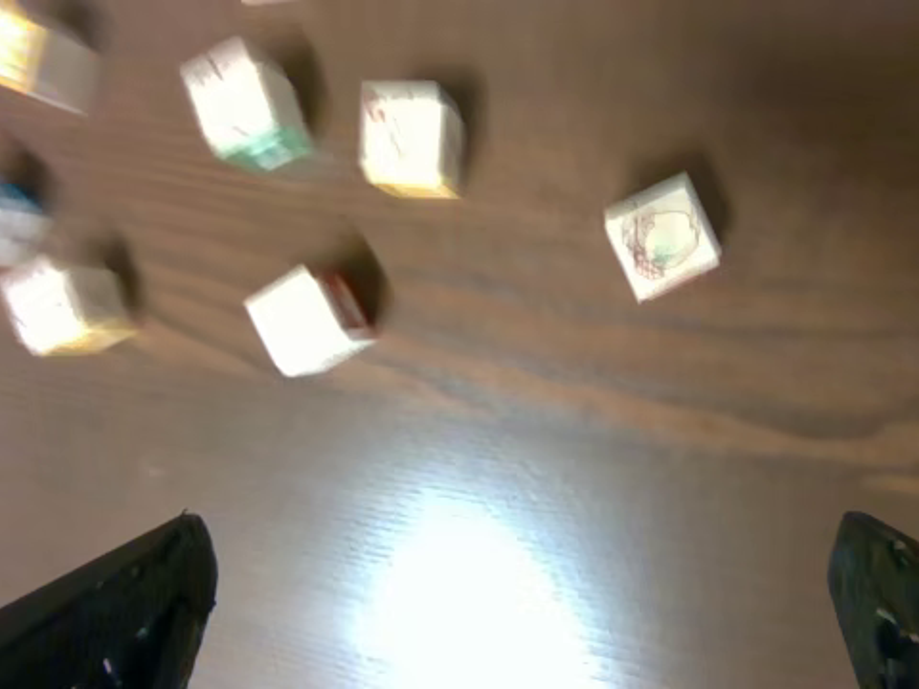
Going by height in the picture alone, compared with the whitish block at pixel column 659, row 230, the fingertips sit lower.
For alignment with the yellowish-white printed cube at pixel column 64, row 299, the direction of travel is left.
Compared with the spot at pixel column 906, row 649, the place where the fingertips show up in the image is higher.
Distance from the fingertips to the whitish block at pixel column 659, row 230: 5.6 inches.
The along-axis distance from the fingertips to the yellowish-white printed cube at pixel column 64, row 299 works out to 6.6 inches.
